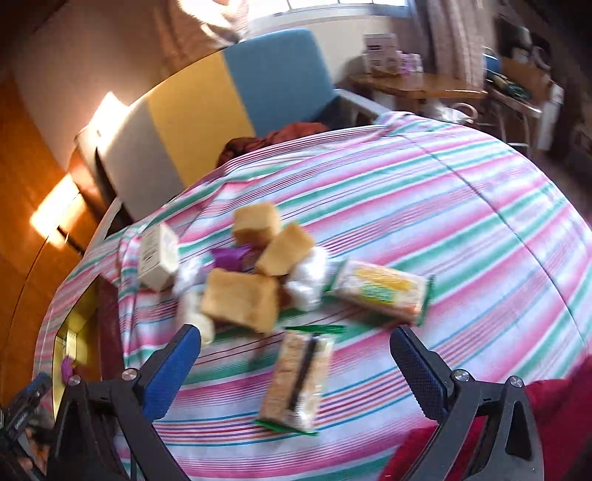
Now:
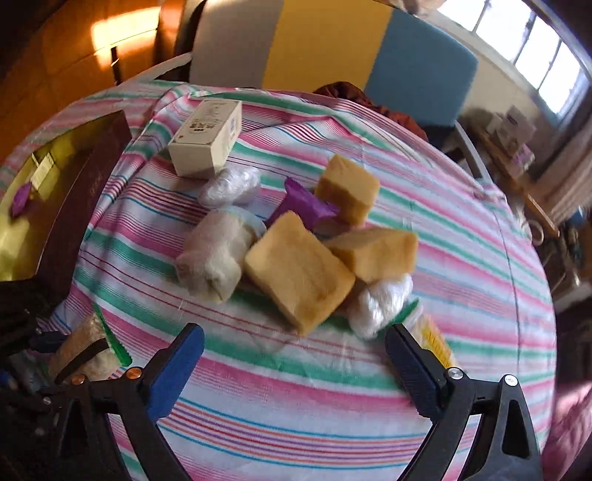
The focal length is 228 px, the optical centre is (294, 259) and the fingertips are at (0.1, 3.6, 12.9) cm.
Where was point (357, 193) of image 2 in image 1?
[258, 224]
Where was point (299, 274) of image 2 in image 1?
[237, 299]
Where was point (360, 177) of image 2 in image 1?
[256, 211]
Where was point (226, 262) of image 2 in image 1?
[194, 319]
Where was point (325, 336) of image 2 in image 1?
[287, 326]
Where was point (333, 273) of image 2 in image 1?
[255, 285]
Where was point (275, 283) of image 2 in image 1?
[227, 314]
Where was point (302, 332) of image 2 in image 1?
[262, 331]
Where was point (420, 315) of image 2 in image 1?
[349, 266]
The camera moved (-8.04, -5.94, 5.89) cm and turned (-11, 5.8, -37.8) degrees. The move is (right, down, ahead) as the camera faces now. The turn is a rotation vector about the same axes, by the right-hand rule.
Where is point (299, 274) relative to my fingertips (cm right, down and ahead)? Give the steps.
Match in image 1: (237, 299)
Lens distortion: small
With the camera's turn undone = (237, 299) rotated by (11, -5.8, 37.8) degrees = (214, 206)
Disparity in x = 214 - 299 = -85 px
Pixels from centre = 214 - 294 = -80 px
Depth = (focal length * move right - pixels from centre * move ahead) / disparity = (228 * (-8.04) - (-80) * 5.89) / (-85) = (-1833.12 - (-471.2)) / (-85) = -1361.92 / (-85) = 16.0 cm
Right of the camera = (x - centre x) * depth / focal length = (299 - 294) * 16.0 / 228 = 0.4 cm
Down from the camera = (y - centre y) * depth / focal length = (274 - 259) * 16.0 / 228 = 1.1 cm
From the fingertips = (right, down, depth) - fingertips = (0.4, 1.1, 16.0) - (0.1, 3.6, 12.9) = (0.3, -2.5, 3.1) cm
Would the fingertips close on that exact spot? no
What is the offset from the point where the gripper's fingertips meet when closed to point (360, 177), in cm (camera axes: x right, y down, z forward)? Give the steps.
Match in image 1: (256, 211)
Lens distortion: too large to triangulate
Estimated depth ~ 21.9 cm
Right of the camera ~ 6.9 cm
Down from the camera ~ -8.5 cm
From the fingertips = (right, down, depth) - fingertips = (6.9, -8.5, 21.9) - (0.1, 3.6, 12.9) = (6.8, -12.1, 9.0) cm
Would the fingertips close on that exact spot? no
